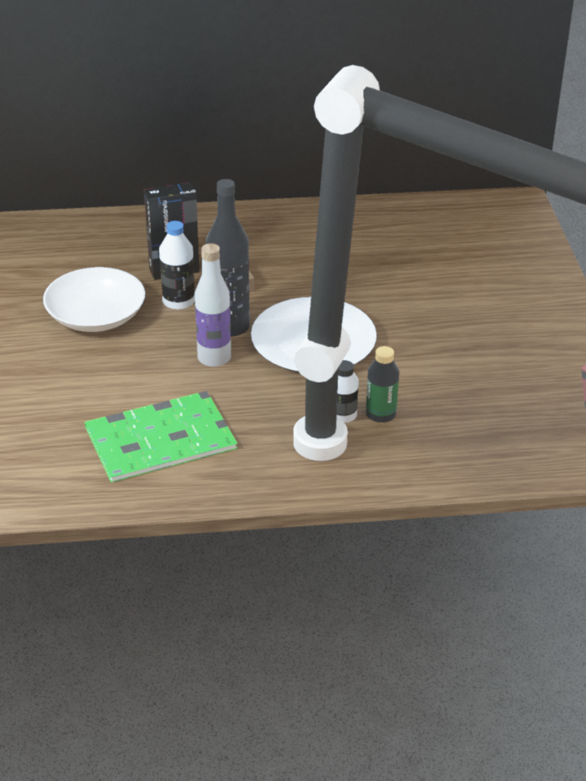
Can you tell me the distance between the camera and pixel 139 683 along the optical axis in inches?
111.42

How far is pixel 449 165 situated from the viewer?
2.887 meters

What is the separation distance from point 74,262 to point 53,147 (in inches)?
9.88

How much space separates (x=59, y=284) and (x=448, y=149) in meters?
0.999

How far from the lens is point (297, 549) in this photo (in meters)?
3.130

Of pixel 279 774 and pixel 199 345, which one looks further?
pixel 279 774

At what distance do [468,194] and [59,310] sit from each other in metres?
0.919

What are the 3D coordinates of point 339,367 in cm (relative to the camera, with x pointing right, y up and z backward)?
(7.8, 3.9, -228.3)

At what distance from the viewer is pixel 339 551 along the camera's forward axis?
3.126 m

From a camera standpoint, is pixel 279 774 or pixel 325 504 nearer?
pixel 325 504

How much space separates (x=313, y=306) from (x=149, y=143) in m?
0.846

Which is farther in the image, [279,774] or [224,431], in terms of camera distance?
[279,774]

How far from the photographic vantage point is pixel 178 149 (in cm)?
279.7

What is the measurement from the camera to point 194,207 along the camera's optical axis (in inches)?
101.70

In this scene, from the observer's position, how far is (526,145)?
70.93 inches

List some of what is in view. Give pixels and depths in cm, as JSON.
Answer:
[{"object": "bottle", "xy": [382, 387], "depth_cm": 228.6}]

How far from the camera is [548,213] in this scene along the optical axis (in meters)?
2.856

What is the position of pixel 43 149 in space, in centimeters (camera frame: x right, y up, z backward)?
(-50.1, 48.6, -276.4)
